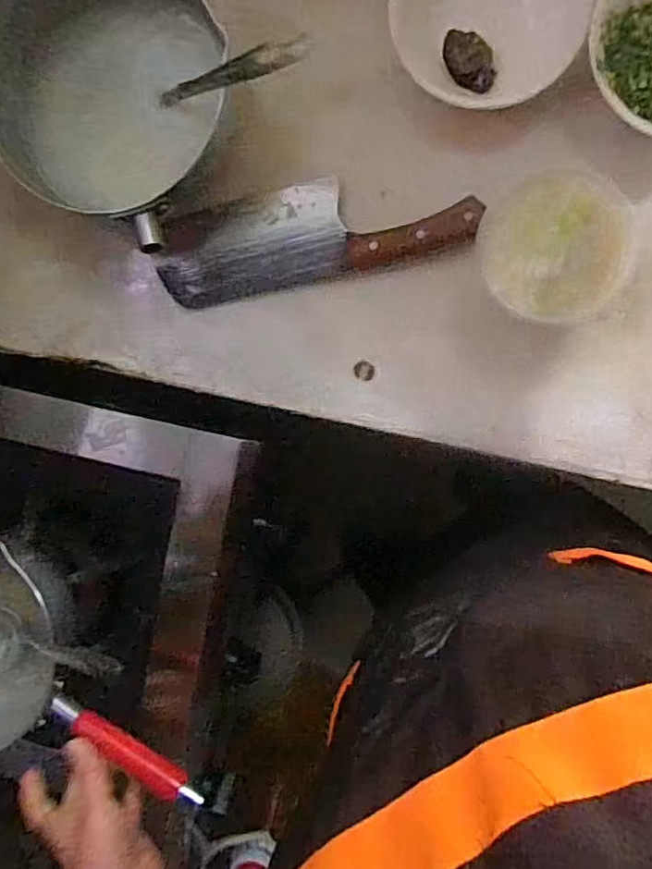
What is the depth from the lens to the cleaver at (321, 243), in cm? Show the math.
Edges: (156, 268), (479, 199)
Actual size across the view ~ 27.4 cm
Apparent size = sqrt((479 - 156)**2 + (268 - 199)**2) = 330 px
Focal length ~ 610 px
Depth = focal length * actual size / apparent size = 610 * 27.4 / 330 = 50.6 cm
